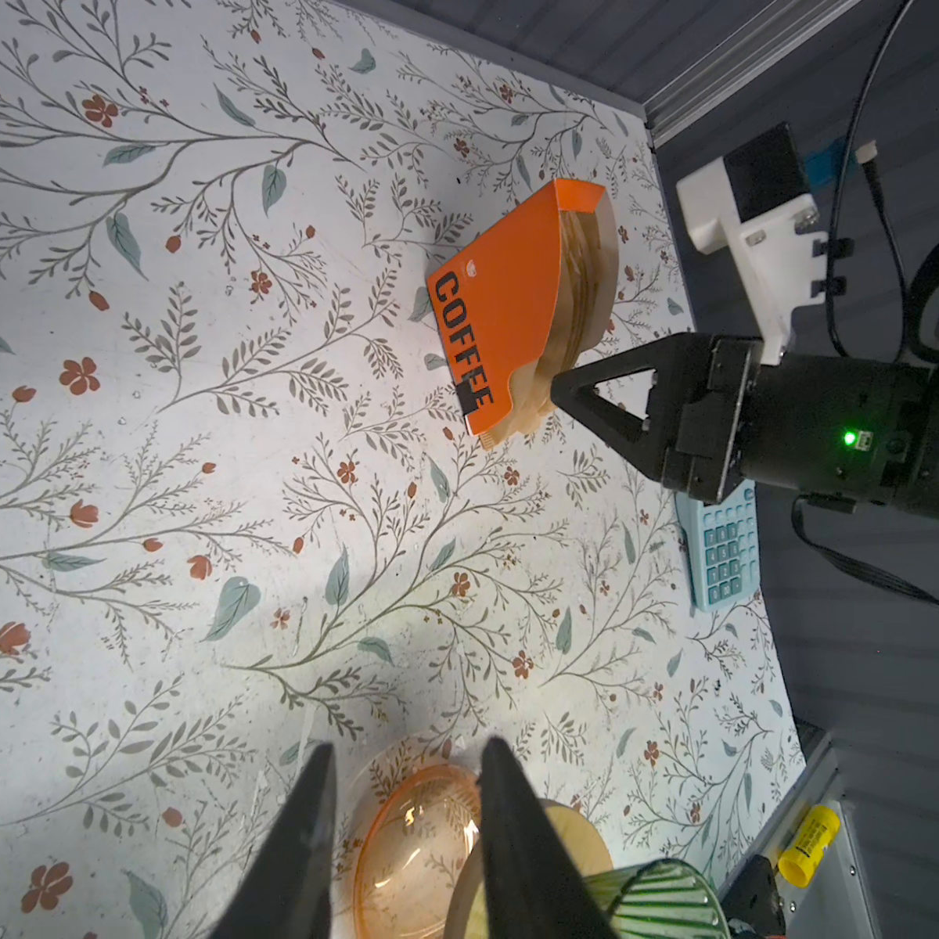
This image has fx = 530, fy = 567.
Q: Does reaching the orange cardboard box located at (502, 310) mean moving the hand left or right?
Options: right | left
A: right
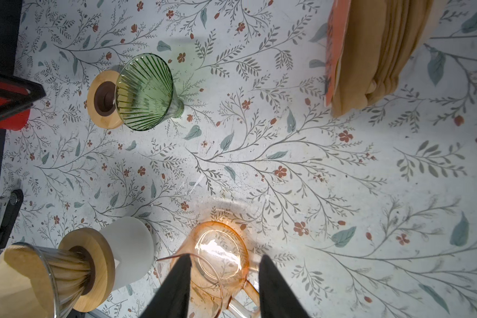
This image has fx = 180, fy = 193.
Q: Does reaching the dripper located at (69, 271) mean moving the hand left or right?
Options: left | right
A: left
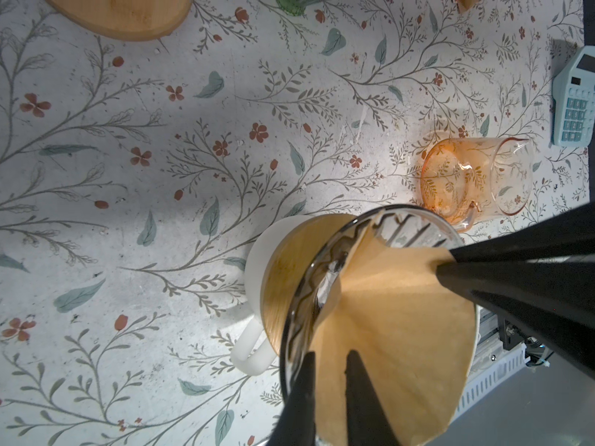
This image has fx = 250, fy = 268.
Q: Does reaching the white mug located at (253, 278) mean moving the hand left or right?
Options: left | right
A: left
